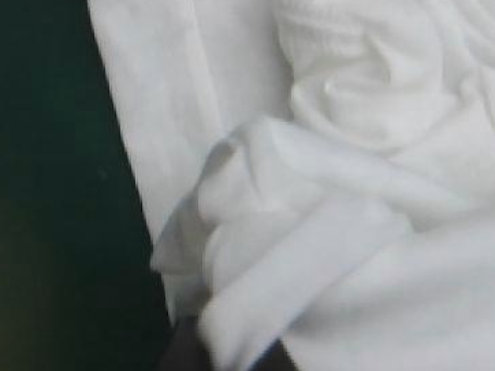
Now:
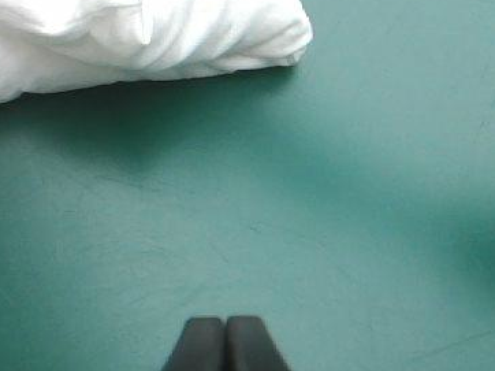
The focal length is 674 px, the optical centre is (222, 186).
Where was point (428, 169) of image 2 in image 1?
out of view
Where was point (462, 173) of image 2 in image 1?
out of view
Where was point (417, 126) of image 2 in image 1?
out of view
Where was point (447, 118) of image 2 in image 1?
out of view
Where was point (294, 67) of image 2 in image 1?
out of view
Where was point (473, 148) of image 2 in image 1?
out of view
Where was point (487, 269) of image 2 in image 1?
out of view
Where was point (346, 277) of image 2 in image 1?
out of view
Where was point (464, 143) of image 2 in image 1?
out of view
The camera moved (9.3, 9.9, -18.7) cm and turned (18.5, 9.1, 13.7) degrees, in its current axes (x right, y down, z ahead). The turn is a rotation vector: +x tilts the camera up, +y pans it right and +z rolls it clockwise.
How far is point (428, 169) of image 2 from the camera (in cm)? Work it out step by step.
In image 1: out of view, so can't triangulate
Depth ≈ 41.2 cm
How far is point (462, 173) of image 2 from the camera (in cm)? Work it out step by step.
In image 1: out of view, so can't triangulate
Depth ≈ 41.4 cm
